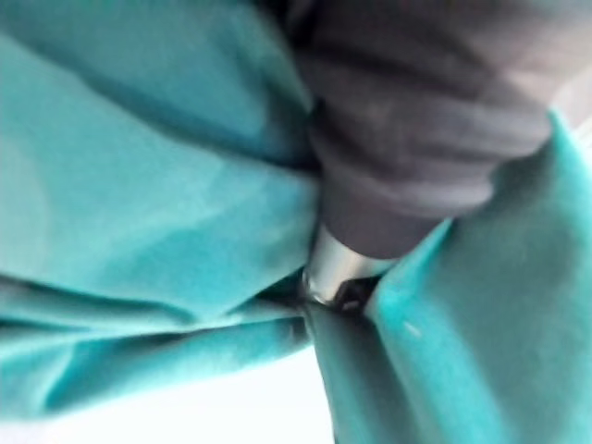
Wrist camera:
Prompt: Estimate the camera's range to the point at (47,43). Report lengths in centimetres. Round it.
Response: I'd say 8 centimetres.

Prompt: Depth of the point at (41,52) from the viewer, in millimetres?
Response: 85 millimetres from the camera.

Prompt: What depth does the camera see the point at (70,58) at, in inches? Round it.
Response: 4 inches or so.

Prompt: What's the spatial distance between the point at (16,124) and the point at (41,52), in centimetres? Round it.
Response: Approximately 3 centimetres.

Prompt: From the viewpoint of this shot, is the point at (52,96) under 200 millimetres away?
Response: yes

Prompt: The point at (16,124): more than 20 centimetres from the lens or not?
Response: no

